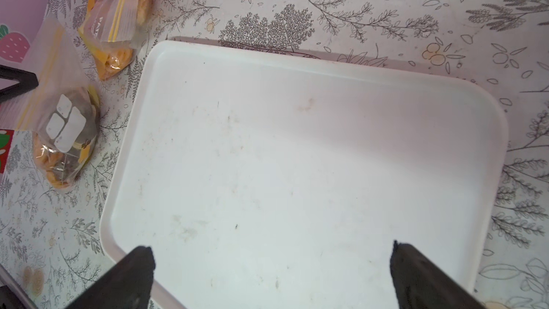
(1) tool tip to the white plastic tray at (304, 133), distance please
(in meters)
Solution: The white plastic tray at (304, 133) is 0.143 m away.
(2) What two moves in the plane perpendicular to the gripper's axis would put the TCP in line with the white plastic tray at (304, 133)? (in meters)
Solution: To line the gripper up with the white plastic tray at (304, 133) in its own frame, it should move 0.029 m to the right and 0.024 m down.
